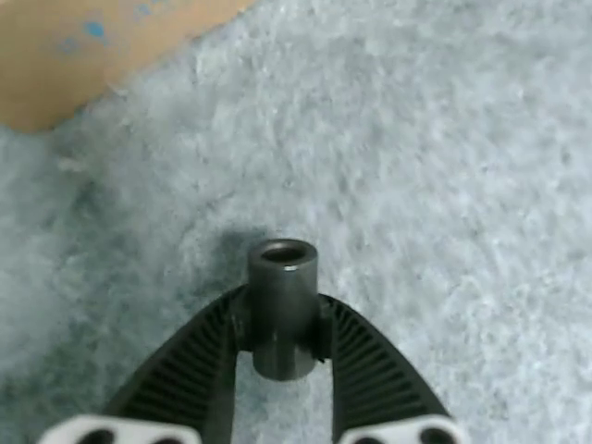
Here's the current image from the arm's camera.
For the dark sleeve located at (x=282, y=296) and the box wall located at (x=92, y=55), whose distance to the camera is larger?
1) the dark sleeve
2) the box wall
2)
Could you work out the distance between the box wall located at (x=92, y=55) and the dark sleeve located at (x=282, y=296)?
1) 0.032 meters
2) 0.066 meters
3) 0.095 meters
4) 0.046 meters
3)
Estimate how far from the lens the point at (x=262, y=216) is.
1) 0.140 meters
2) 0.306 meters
1)
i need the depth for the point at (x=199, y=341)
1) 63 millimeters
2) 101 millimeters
2)
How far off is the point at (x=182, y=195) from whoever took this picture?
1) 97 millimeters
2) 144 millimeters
2)
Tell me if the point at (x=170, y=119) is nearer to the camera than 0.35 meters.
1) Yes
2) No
1)
